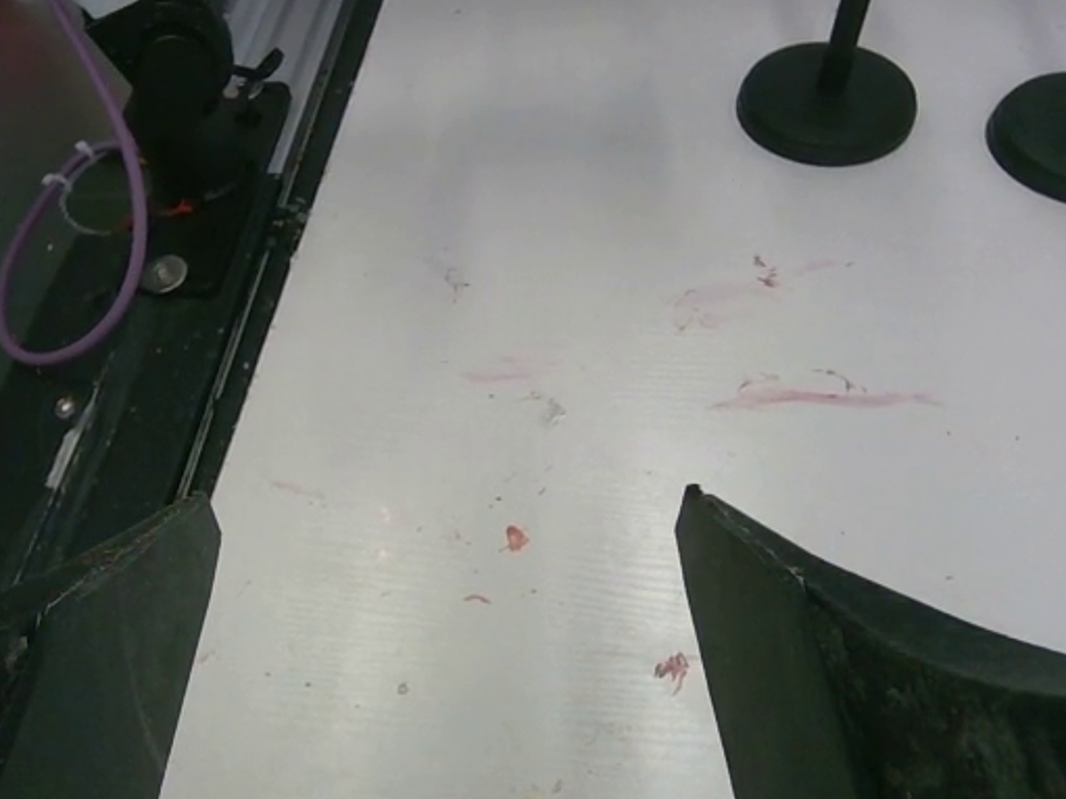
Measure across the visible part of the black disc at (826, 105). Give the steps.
Actual span ≈ 10.7 cm
Edges: (740, 96), (914, 115)
Apparent span = sqrt((914 - 740)^2 + (115 - 96)^2) = 175 px
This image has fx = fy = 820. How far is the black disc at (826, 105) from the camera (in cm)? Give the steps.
Distance = focal length * actual span / apparent span = 820 * 10.7 / 175 = 50.1 cm
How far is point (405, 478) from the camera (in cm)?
41.6
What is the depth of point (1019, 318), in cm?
43.2
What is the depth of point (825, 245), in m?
0.47
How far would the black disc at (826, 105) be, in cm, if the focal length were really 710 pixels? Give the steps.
Distance = focal length * actual span / apparent span = 710 * 10.7 / 175 = 43.4 cm
